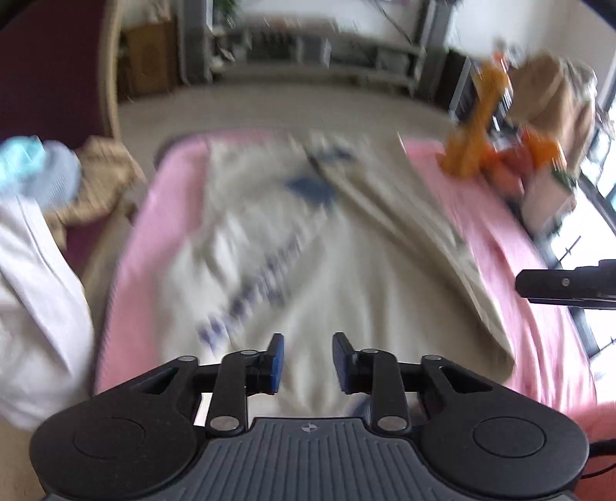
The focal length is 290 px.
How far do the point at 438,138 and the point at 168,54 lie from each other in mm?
1965

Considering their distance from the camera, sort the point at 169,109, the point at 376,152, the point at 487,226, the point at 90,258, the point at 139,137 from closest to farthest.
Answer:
the point at 90,258, the point at 487,226, the point at 376,152, the point at 139,137, the point at 169,109

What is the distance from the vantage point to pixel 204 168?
45.3 cm

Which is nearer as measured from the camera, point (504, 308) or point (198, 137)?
point (504, 308)

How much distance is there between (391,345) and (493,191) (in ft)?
1.45

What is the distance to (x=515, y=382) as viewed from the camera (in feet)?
0.88

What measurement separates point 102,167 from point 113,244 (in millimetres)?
118

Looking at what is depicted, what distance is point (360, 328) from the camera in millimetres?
299

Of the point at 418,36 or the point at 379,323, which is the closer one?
the point at 379,323

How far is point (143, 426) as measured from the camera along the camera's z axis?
5.3cm

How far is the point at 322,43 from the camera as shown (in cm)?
158.7

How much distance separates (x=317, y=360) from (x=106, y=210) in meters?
0.34

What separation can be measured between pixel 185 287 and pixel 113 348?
111 mm

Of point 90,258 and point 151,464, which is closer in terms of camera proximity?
point 151,464

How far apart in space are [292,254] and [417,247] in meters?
0.17

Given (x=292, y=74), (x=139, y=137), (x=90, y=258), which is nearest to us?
(x=90, y=258)

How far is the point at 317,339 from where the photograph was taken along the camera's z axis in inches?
11.30

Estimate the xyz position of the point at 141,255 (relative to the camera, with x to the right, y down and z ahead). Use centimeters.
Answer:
(-22.2, -2.1, 32.9)

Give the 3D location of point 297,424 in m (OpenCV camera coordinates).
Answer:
(-0.003, 0.036, 0.060)

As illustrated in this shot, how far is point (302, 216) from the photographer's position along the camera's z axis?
39.5 centimetres

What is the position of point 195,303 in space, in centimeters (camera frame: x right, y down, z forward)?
(-11.8, 3.2, 27.3)

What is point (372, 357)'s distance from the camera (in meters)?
0.10

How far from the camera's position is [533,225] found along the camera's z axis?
0.46m
